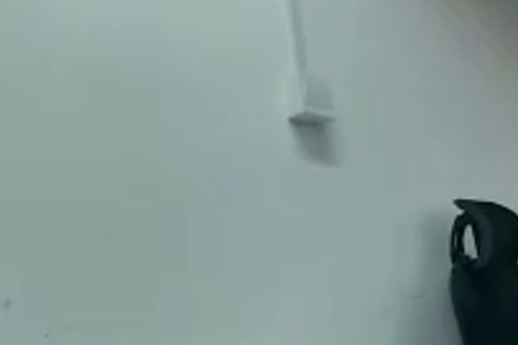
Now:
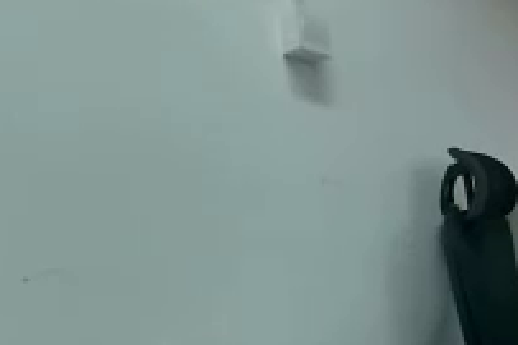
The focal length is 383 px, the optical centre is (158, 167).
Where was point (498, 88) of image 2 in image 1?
[504, 134]
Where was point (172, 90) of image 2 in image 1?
[183, 156]
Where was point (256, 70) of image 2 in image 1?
[263, 134]
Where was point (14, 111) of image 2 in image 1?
[36, 176]
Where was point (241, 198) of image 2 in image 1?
[249, 256]
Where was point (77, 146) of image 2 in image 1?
[95, 210]
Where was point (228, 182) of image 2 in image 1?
[237, 242]
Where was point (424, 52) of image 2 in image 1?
[428, 105]
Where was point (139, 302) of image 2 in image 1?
out of view
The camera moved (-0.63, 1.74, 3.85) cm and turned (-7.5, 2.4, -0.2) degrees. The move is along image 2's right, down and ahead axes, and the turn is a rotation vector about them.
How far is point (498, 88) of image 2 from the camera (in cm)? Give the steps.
Match in image 1: (504, 134)
Lens distortion: too large to triangulate
Estimated depth ≈ 109.8 cm
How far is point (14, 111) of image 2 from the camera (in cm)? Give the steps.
Match in image 1: (36, 176)
Lens distortion: too large to triangulate
Estimated depth ≈ 47.1 cm
